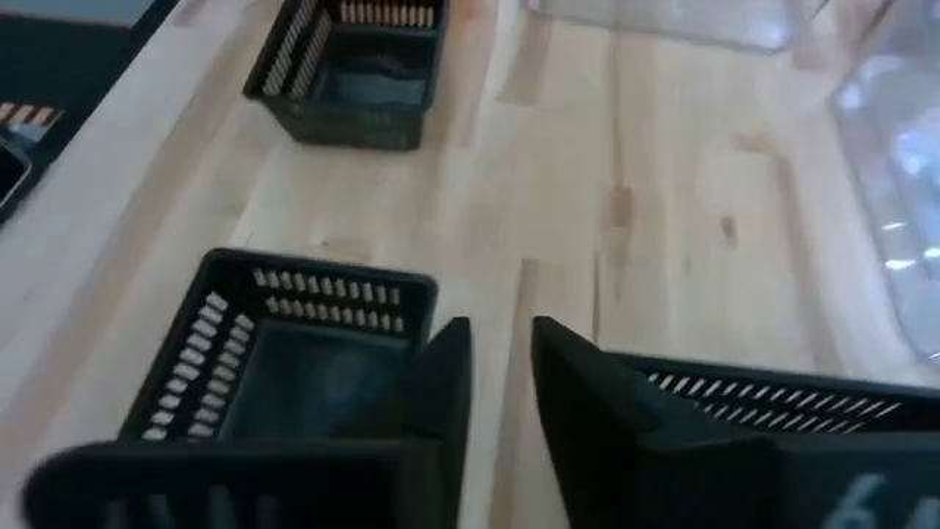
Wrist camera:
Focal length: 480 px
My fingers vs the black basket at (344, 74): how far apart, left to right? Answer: left by 0.107 meters
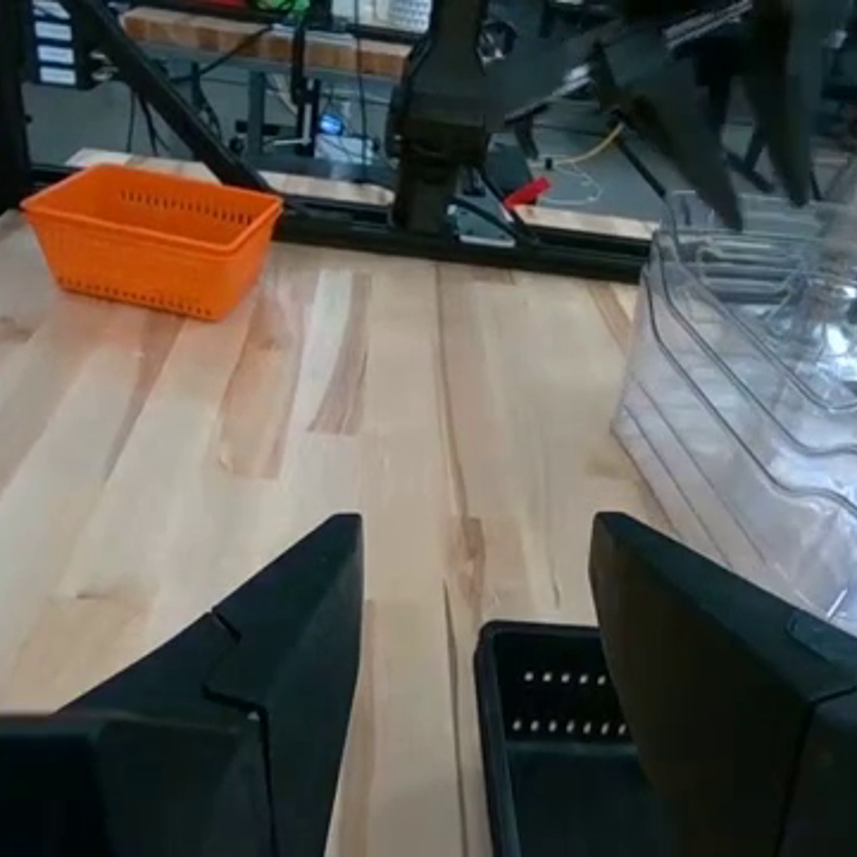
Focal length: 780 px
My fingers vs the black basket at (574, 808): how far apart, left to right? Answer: right by 0.043 meters
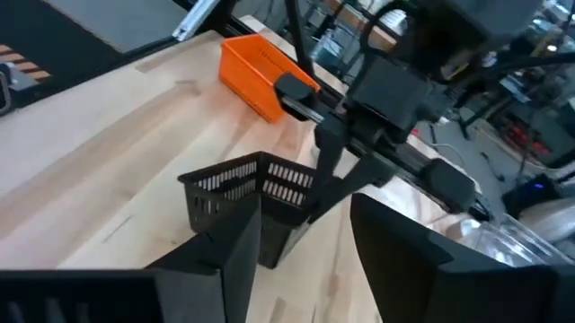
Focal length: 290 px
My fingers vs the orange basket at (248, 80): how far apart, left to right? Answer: left by 0.072 meters
